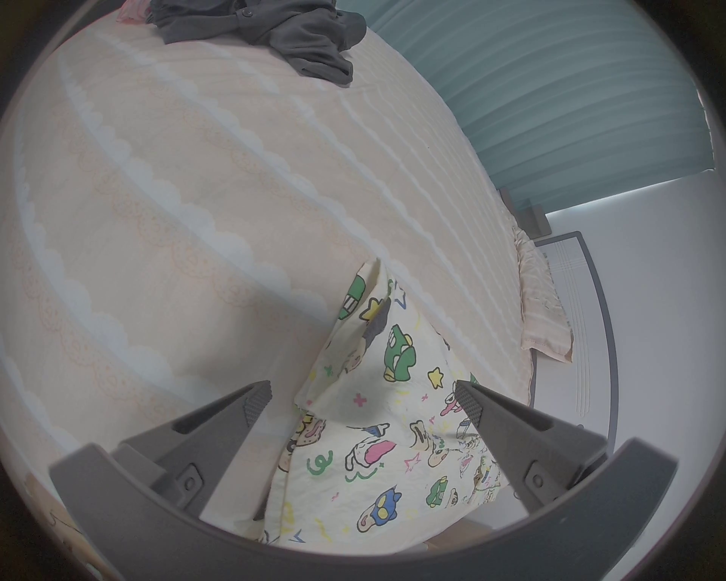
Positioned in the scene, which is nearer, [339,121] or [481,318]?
[339,121]

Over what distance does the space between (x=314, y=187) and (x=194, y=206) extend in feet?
0.29

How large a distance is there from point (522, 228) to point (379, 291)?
5.665 ft

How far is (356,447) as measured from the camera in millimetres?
120

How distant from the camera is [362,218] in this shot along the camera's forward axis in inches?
6.64

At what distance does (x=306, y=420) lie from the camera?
0.351 feet

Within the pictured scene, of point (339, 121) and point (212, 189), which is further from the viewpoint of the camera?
point (339, 121)

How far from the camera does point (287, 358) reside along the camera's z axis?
10.9 centimetres

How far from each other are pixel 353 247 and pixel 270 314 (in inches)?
3.29

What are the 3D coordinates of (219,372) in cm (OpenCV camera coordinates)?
(-7.5, 4.3, 8.4)

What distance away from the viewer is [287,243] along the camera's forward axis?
122 millimetres

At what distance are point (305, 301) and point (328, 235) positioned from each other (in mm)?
54

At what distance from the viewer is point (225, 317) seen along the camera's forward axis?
0.09 meters

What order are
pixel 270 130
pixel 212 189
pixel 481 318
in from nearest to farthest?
pixel 212 189
pixel 270 130
pixel 481 318

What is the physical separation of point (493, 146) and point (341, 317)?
5.084 ft

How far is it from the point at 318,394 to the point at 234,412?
5.9cm

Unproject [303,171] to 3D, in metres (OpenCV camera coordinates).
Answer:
(-0.047, -0.095, 0.138)

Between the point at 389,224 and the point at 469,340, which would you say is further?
the point at 469,340

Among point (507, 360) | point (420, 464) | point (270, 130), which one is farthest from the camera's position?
point (507, 360)

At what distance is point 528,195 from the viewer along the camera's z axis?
1.18 metres

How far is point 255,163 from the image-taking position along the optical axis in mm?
113

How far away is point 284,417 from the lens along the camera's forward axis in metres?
0.10

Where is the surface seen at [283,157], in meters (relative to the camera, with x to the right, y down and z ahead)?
(-0.062, -0.104, 0.128)
